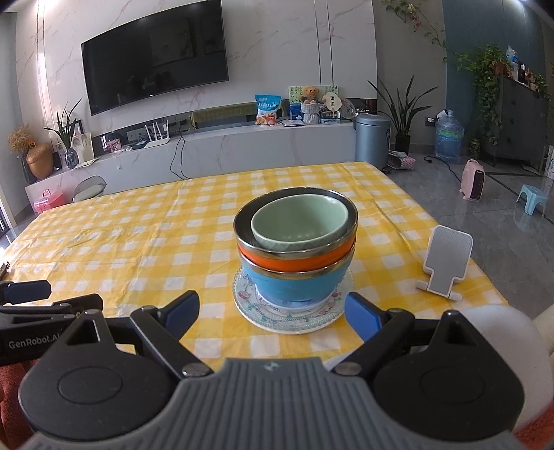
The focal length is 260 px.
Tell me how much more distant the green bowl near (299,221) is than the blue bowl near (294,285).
5.2cm

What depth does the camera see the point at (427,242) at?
37.3cm

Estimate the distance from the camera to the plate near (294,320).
26.6cm

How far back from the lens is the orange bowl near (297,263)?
21.8cm

